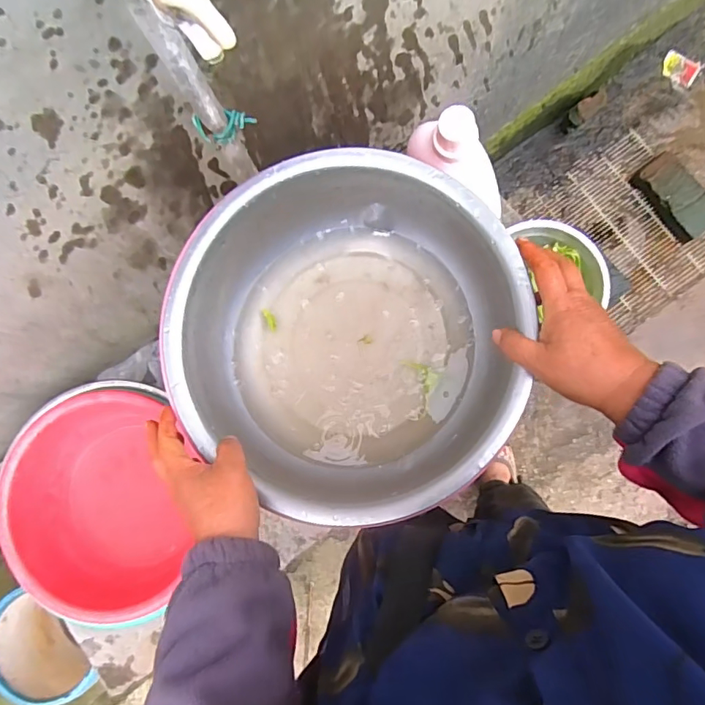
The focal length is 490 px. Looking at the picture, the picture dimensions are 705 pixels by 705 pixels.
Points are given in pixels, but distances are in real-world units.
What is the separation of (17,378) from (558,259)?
80.4cm

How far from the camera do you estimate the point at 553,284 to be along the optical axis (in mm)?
411

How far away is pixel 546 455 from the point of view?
1286mm

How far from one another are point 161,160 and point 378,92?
350 mm

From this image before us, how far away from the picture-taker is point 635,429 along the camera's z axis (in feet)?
1.17

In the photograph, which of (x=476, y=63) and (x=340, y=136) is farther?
(x=476, y=63)

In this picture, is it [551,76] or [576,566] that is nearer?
[576,566]

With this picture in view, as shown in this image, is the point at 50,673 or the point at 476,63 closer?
the point at 476,63

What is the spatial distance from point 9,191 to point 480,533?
0.53m

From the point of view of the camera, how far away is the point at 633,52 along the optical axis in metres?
1.37

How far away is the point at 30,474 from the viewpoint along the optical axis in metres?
0.82

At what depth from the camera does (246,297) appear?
548 millimetres

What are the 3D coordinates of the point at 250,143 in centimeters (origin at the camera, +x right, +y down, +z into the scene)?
(-13.1, -26.9, 64.4)

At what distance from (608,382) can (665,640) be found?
222 millimetres

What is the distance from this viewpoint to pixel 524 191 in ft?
4.56

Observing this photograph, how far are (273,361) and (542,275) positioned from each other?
28.6 centimetres

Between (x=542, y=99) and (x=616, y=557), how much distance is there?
128.8cm

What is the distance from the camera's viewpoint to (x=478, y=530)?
37.1 centimetres

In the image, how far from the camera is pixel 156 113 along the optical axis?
1.694ft

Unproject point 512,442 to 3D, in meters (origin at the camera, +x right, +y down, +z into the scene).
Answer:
(0.436, 0.247, 1.319)

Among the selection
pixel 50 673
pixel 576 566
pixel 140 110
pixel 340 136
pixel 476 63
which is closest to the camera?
pixel 576 566

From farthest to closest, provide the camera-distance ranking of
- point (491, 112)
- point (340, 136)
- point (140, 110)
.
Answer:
point (491, 112) > point (340, 136) > point (140, 110)

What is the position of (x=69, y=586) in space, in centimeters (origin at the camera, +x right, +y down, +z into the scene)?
(-50.0, 41.6, 86.8)
